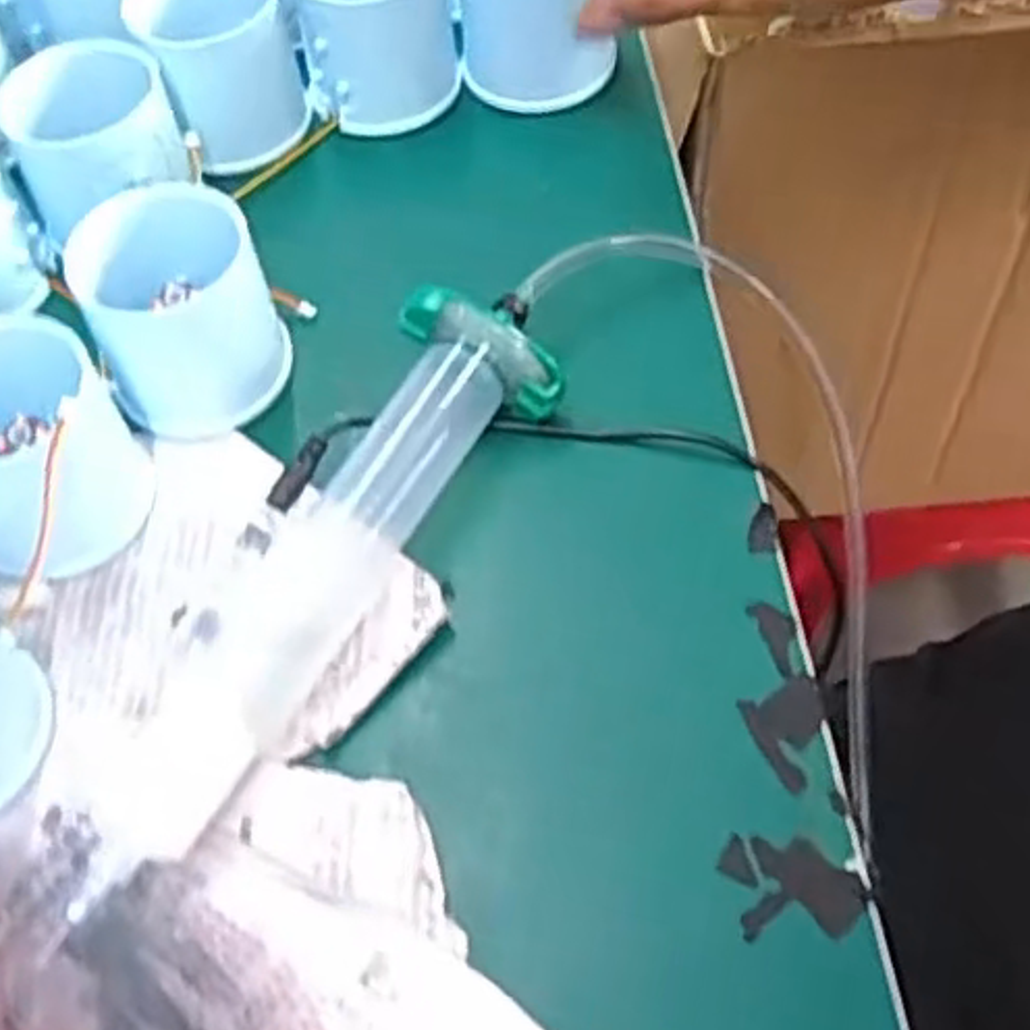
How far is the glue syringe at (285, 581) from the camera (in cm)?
32.1
